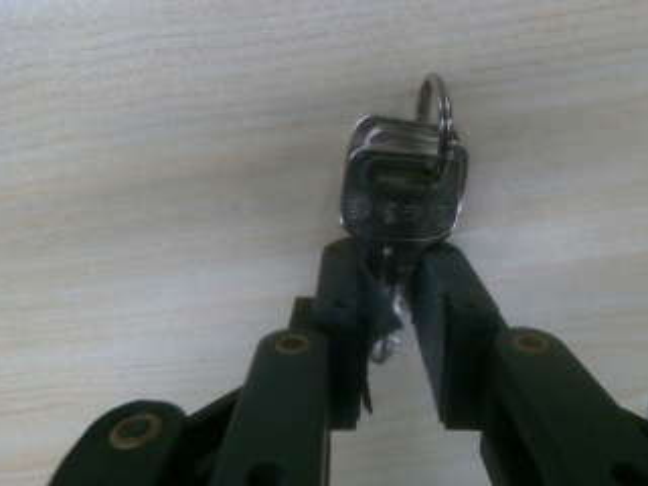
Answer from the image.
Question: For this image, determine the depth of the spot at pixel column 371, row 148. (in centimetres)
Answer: 9 cm

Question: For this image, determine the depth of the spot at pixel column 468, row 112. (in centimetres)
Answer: 10 cm

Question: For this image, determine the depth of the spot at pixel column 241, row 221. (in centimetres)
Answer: 12 cm

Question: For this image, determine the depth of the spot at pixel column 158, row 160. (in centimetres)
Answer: 11 cm

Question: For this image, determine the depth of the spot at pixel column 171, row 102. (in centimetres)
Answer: 10 cm

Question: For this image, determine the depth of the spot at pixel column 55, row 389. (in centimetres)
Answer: 14 cm

